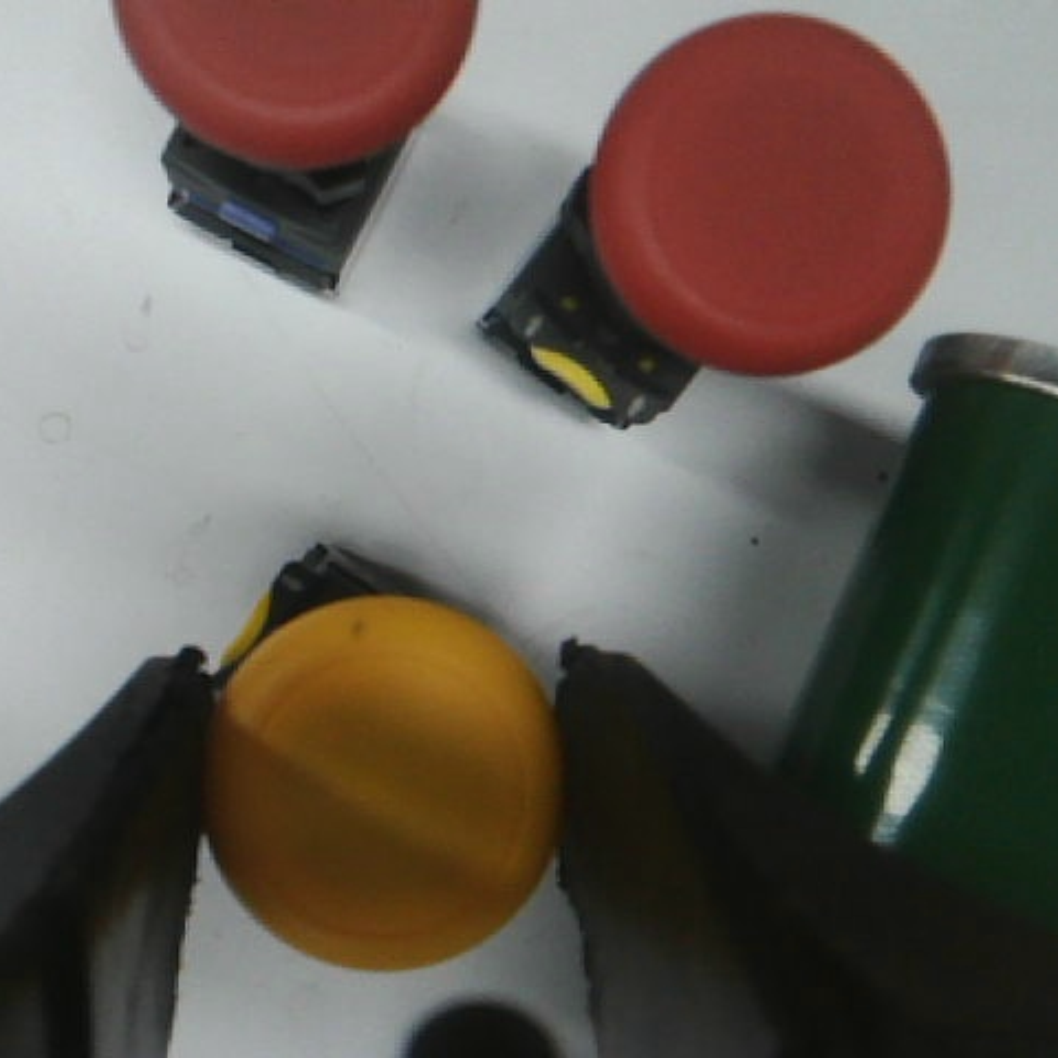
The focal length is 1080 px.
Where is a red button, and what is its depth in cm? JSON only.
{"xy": [770, 186], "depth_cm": 11.5}
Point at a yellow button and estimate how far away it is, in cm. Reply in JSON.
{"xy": [384, 776], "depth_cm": 11.5}
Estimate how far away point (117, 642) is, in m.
0.18
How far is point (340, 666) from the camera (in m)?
0.12
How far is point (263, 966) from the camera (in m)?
0.19
